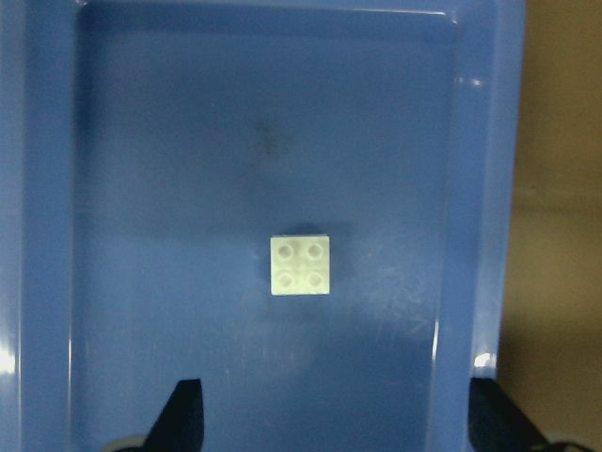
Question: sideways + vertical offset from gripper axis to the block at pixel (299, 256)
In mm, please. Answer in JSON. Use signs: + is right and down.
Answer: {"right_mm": -15, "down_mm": -27}

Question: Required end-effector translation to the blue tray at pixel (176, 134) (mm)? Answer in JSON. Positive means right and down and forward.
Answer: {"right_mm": -97, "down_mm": -105, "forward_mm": 141}

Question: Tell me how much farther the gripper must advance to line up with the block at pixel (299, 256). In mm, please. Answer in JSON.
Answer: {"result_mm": 121}

